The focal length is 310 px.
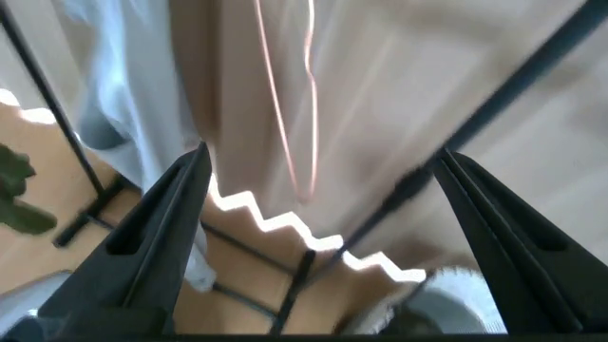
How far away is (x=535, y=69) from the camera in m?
0.24

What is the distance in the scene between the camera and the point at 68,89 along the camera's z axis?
0.87 meters

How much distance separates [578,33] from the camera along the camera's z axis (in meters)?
0.21

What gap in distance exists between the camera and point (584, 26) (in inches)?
8.27

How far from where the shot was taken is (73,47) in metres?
0.71

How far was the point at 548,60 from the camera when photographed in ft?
0.76
